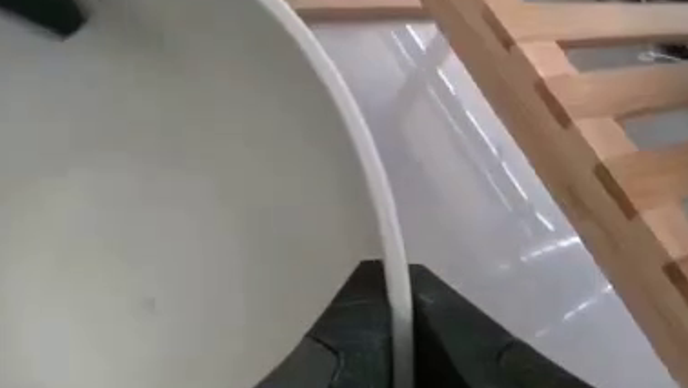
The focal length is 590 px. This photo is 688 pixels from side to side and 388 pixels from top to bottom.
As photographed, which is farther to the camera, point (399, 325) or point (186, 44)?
point (186, 44)

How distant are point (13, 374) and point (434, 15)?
158 mm

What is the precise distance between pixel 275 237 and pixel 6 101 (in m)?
0.078

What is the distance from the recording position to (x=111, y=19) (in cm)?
13.4

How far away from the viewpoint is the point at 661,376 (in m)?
0.358

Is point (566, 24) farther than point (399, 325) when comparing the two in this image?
Yes

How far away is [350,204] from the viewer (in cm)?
11.8

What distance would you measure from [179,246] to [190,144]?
2.7 centimetres

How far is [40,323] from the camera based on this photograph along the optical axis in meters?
0.155

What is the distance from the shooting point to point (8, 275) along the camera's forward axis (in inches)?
6.11

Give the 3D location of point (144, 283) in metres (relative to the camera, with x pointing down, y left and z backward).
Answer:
(0.023, 0.052, -0.154)

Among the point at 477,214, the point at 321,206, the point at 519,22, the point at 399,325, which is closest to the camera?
the point at 399,325

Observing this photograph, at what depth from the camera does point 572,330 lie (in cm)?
34.8

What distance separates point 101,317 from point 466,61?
0.127m

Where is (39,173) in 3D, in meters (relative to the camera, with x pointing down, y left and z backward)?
(-0.005, 0.080, -0.154)

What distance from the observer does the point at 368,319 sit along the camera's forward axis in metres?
0.081

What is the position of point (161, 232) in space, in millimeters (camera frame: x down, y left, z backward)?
(10, 48, -153)

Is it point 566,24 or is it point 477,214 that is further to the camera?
point 477,214

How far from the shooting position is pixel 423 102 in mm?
408

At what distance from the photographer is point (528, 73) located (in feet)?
0.520

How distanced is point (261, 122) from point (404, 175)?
0.234 metres

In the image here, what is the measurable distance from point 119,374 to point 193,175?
5.5 centimetres

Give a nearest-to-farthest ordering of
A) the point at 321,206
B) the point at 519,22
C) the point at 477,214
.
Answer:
the point at 321,206
the point at 519,22
the point at 477,214
